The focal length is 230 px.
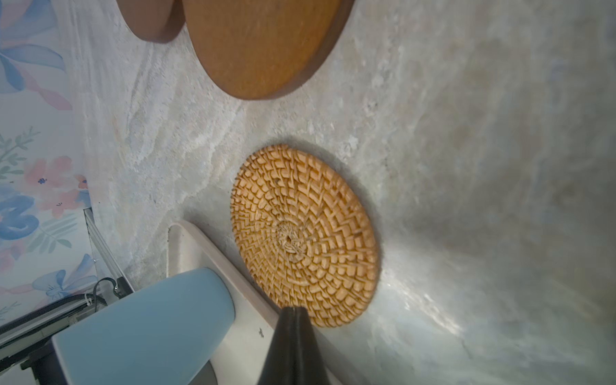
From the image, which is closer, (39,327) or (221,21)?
(221,21)

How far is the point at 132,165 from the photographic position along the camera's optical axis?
10.64 inches

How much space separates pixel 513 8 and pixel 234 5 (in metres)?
0.110

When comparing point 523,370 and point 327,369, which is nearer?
point 523,370

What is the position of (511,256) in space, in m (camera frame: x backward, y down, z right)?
(-0.086, 0.021, 0.071)

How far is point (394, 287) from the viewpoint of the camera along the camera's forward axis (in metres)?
0.115

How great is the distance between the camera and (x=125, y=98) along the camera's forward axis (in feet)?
0.773

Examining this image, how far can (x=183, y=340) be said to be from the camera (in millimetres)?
164

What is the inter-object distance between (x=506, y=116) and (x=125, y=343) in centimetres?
21.9

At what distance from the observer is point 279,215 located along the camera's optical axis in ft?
0.462

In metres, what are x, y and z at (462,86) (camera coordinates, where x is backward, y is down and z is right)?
(-0.080, -0.033, 0.051)

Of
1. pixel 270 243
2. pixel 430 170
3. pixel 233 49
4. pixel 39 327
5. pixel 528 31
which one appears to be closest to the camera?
pixel 528 31

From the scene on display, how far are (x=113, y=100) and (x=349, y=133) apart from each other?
30.0 cm

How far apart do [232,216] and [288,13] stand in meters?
0.122

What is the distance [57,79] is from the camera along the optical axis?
0.387 m

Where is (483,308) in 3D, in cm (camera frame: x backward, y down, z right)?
(-9.5, 4.2, 6.8)

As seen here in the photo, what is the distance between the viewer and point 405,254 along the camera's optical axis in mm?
107

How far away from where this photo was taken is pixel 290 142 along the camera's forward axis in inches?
5.00

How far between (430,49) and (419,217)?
0.059 m

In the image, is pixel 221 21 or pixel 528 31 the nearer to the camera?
pixel 528 31

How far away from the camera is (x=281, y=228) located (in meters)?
0.141

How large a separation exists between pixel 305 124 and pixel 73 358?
17.9 centimetres

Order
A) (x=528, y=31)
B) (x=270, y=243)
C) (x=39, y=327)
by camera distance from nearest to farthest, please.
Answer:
(x=528, y=31)
(x=270, y=243)
(x=39, y=327)
